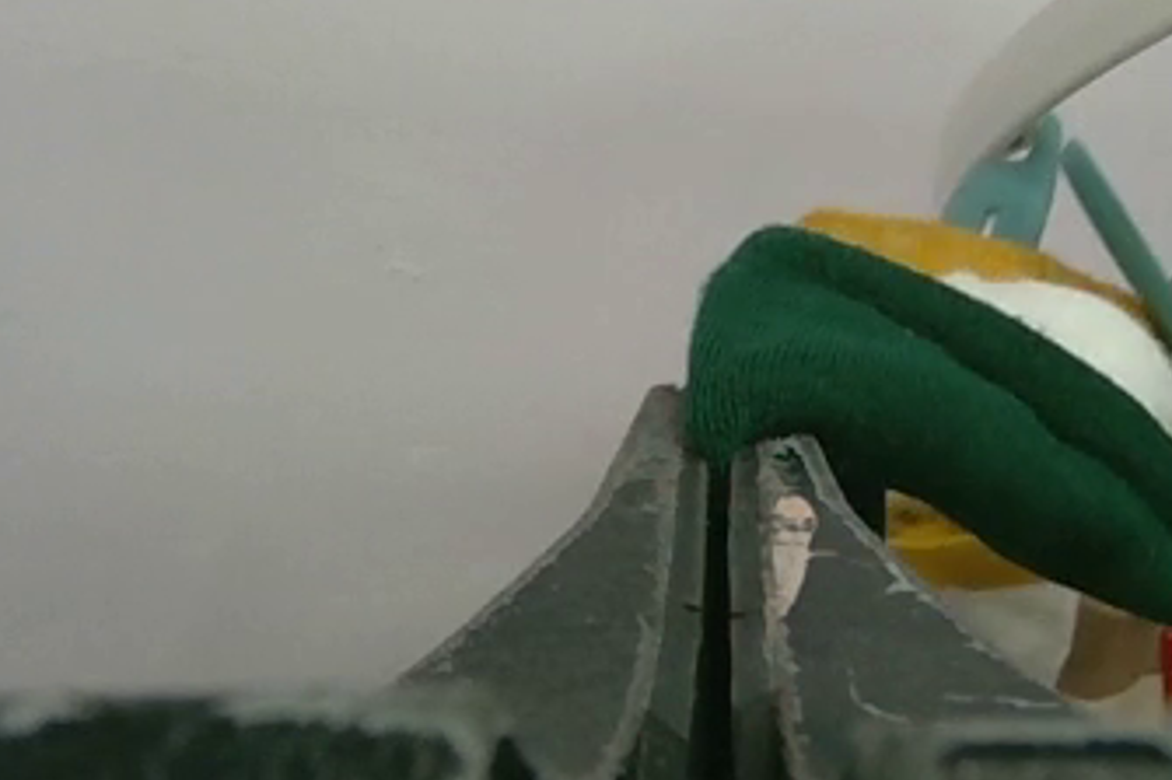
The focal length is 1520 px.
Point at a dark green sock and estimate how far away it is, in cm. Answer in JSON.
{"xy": [848, 351], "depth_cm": 13.9}
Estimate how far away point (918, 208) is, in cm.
49.4
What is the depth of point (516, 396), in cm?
40.9
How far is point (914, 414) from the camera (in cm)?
14.0
